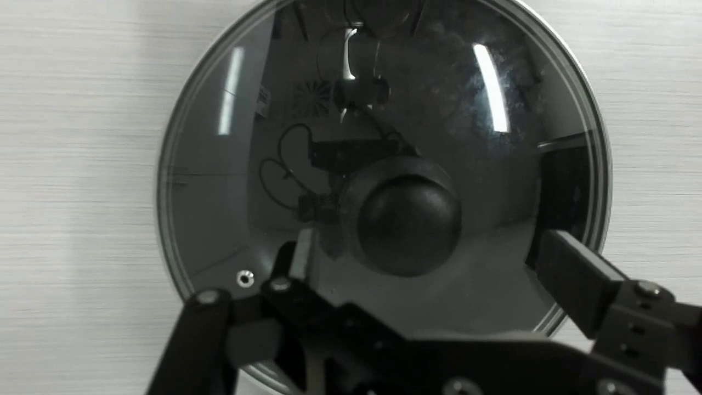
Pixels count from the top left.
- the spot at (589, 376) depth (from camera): 0.076 meters.
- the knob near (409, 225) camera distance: 0.176 meters.
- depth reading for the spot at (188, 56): 0.311 meters.
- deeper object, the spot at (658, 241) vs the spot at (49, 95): The spot at (658, 241).
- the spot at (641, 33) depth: 0.332 meters.
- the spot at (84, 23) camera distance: 0.301 meters.
